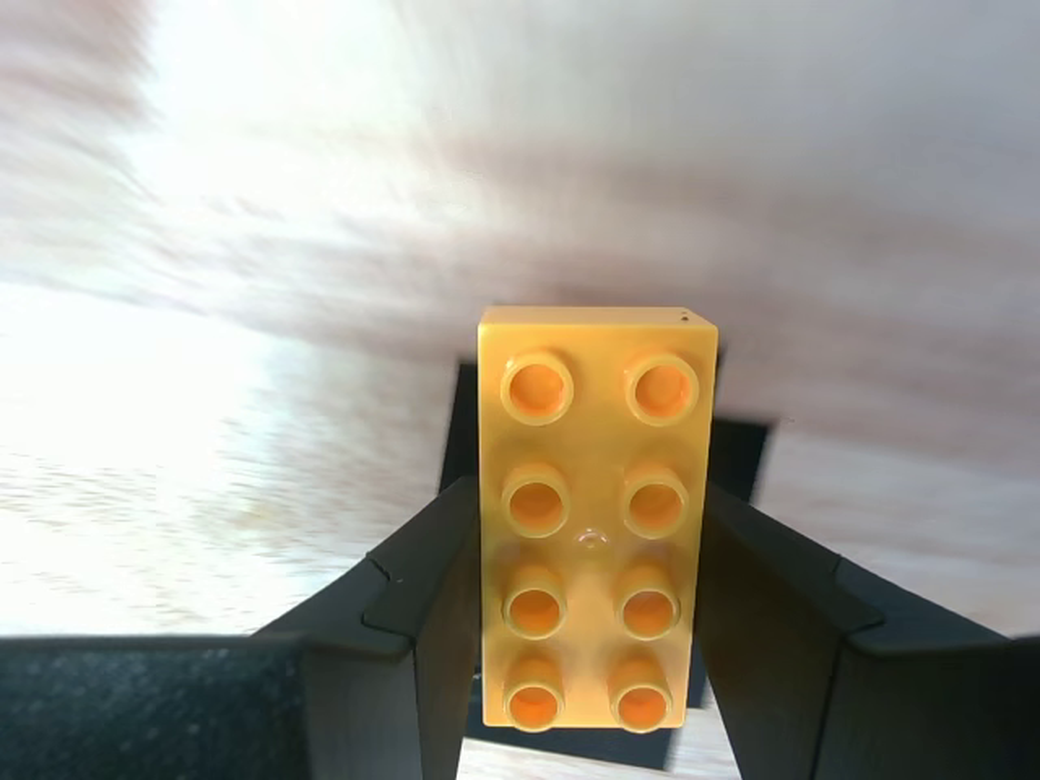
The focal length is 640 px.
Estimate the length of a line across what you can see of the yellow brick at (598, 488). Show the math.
True size ~ 6.7 cm
Edge pixels: (598, 309), (598, 725)
Size in pixels = 725 - 309 = 416 px
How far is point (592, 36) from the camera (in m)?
0.13
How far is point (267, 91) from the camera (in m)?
0.13
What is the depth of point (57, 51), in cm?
13.0
